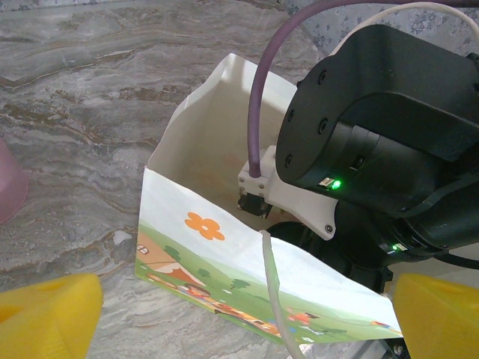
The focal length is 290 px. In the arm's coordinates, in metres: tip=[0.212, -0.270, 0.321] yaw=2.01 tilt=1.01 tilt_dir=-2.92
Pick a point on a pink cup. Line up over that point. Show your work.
Pink cup: at (13, 181)
Where the gripper would land: (163, 333)
Error right in the image ≈ -0.188 m
Error up in the image ≈ 0.147 m
Image right, in the arm's axes = (cos(yaw), sin(yaw)) = (cos(2.01), sin(2.01)) = (-0.425, 0.905)
Image up, in the arm's axes = (-sin(yaw), cos(yaw)) = (-0.905, -0.425)
Move = error right · image right + error up · image up = -0.188 · (-0.425, 0.905) + 0.147 · (-0.905, -0.425) = (-0.053, -0.233) m
Goal = tip + move = (0.212, -0.270) + (-0.053, -0.233) = (0.159, -0.503) m
Length of the move = √((-0.053)² + (-0.233)²) = 0.239 m
Lined up already (within 0.02 m)? 0.239 ≥ 0.02, so no
